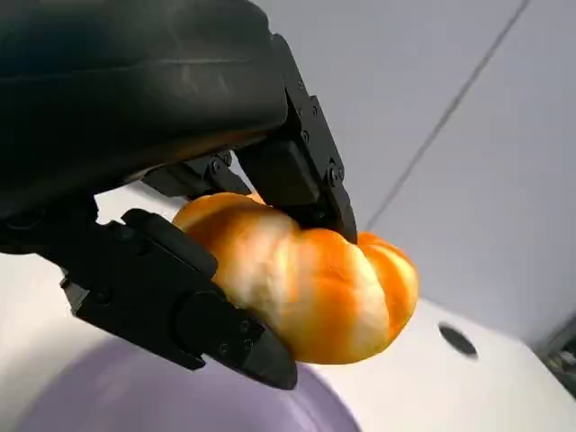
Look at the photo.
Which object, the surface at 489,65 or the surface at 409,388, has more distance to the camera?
the surface at 489,65
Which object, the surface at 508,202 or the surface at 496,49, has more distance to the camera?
the surface at 508,202
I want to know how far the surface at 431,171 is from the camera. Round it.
around 0.43 m
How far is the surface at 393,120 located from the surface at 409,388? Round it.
around 0.28 m
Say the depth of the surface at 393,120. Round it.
around 0.41 m
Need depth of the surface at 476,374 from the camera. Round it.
around 0.38 m
